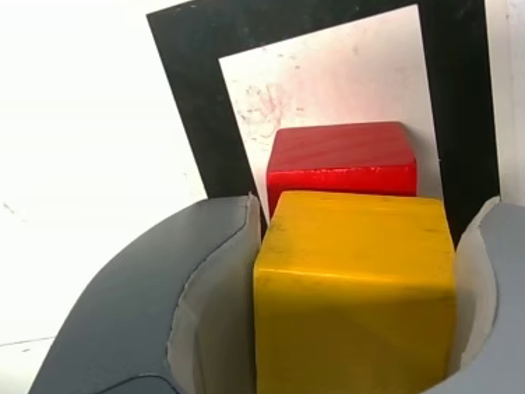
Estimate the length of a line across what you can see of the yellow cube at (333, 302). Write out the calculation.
Physical size: about 3.9 cm
Opposite edges: (254, 302), (454, 302)
Apparent size = 454 - 254 = 200 px
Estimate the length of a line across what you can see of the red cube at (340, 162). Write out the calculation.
Physical size: about 4.0 cm
Opposite edges: (267, 173), (412, 153)
Apparent size = sqrt((412 - 267)^2 + (173 - 153)^2) = 146 px
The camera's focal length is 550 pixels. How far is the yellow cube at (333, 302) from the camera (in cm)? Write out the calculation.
Depth = focal length * physical size / apparent size = 550 * 3.9 / 200 = 10.7 cm
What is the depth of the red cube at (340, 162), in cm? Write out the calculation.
Depth = focal length * physical size / apparent size = 550 * 4.0 / 146 = 15.1 cm
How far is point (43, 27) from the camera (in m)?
0.17
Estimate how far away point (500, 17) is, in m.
0.16
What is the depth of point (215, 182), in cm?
19.2
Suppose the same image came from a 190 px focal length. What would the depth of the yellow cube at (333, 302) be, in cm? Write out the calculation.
Depth = focal length * physical size / apparent size = 190 * 3.9 / 200 = 3.7 cm
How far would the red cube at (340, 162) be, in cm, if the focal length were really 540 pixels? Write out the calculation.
Depth = focal length * physical size / apparent size = 540 * 4.0 / 146 = 14.8 cm
